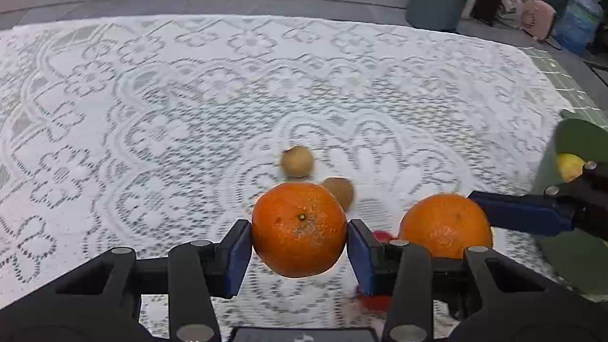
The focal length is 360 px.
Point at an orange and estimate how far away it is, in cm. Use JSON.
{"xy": [299, 222], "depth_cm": 14.2}
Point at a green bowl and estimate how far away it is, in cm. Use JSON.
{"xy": [597, 268], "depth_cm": 20.6}
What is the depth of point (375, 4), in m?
1.589
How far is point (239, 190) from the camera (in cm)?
28.5
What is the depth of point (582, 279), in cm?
22.5
